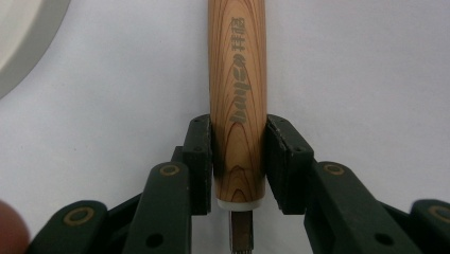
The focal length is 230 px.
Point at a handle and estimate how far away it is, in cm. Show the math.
Location: (238, 69)
Opposite edges: (210, 105), (265, 104)
Size in pixels = √((265 − 210)² + (105 − 104)²) = 55 px
Actual size ≈ 2.0 cm
Depth = focal length × actual size ÷ size in pixels = 230 × 2.0 ÷ 55 = 8.4 cm
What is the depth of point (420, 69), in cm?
10.1
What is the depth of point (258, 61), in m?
0.08
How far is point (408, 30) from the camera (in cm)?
9.8
